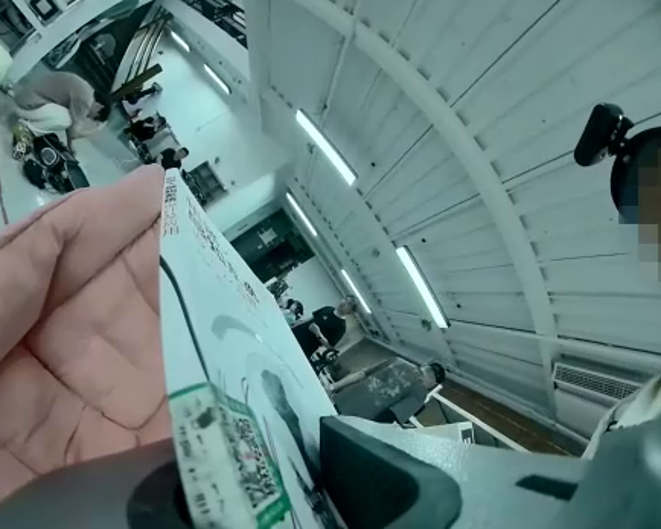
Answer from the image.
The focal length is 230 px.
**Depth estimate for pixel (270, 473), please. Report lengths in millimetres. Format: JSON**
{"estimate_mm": 54}

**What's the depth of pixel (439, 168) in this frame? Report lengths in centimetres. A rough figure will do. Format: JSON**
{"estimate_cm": 240}

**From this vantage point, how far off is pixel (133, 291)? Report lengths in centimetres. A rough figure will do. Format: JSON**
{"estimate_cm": 42}

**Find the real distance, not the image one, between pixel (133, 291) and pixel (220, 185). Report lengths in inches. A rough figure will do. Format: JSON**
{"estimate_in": 165}

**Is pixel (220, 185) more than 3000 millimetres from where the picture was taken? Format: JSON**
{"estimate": true}

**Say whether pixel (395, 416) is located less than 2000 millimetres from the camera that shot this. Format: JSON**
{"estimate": true}

